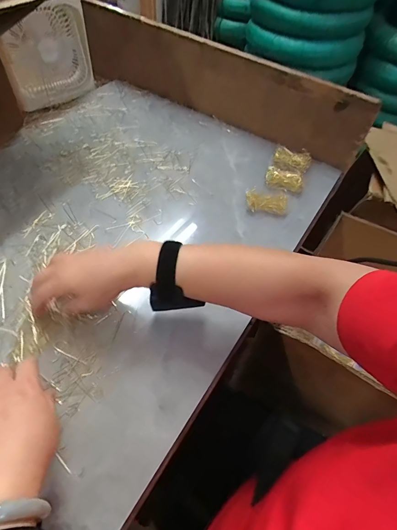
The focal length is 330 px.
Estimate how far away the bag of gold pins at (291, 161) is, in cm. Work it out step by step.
Edges: (273, 156), (310, 164)
True span ≈ 7.3 cm
Apparent span = sqrt((310 - 273)^2 + (164 - 156)^2) = 38 px
Depth = focal length * true span / apparent span = 330 * 7.3 / 38 = 63.4 cm
